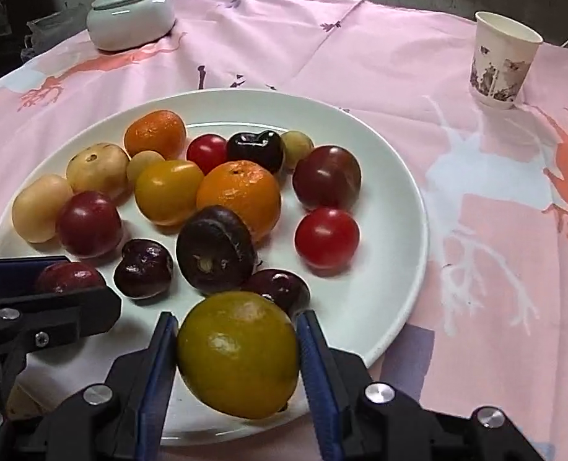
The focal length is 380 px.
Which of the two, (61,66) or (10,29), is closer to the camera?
(61,66)

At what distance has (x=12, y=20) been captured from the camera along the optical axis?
1.131m

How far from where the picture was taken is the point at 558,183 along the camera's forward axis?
0.781ft

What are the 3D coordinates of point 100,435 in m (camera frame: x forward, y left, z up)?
(0.064, 0.037, -0.043)

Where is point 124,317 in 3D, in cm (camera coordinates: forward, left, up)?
(18.2, 8.2, -4.6)

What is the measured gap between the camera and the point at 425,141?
0.288 m

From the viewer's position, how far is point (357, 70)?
37.8cm

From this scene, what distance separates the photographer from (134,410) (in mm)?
72

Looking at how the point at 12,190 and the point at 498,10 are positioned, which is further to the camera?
the point at 498,10

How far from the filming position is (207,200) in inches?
7.79

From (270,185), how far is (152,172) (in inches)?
2.80

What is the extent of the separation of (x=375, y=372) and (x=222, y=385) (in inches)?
3.59

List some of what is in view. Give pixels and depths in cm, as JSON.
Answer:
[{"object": "yellow-green fruit", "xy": [238, 354], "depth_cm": 10.1}]

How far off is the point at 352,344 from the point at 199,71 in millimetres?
325

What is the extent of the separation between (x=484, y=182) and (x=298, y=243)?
0.154 metres

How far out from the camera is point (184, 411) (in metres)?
0.143

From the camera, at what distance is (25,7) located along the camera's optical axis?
3.744ft
